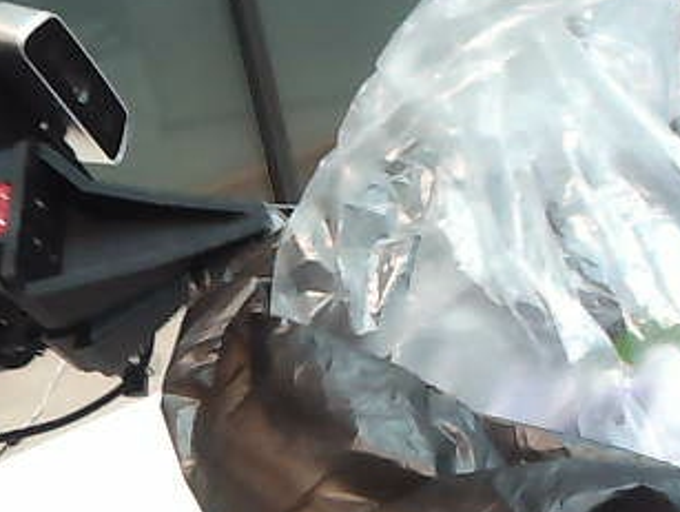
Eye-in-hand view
How far does the spot at pixel [240, 193] lie from the point of view of this shot?
A. 325.3 cm B. 80.1 cm C. 203.9 cm D. 127.8 cm
A

How far does the spot at pixel [503, 269] lie from the point of view of this shot?
A. 13.0 cm B. 22.4 cm
B

How far does the spot at pixel [377, 25] lie from the point of view of this shot?
A. 168.1 cm B. 331.9 cm C. 655.4 cm
B

How far does the spot at pixel [619, 262] lie from the point of view of this shot?
A. 4.8 cm B. 10.3 cm C. 21.8 cm D. 2.3 cm
C

